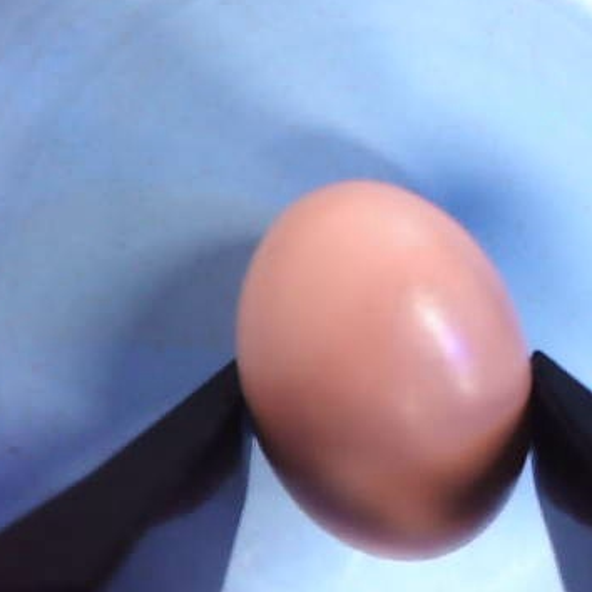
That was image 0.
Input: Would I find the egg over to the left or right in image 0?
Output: right
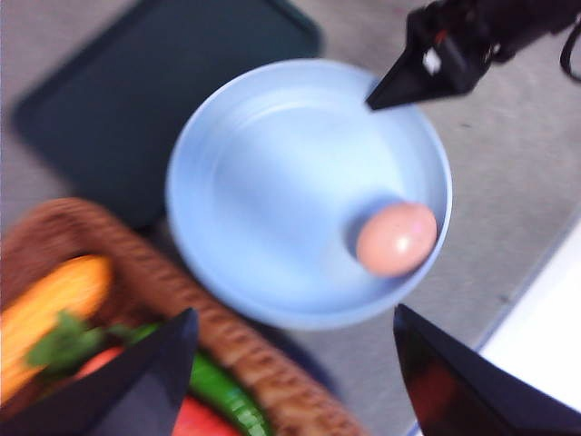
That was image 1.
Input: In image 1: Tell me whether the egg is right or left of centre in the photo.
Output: right
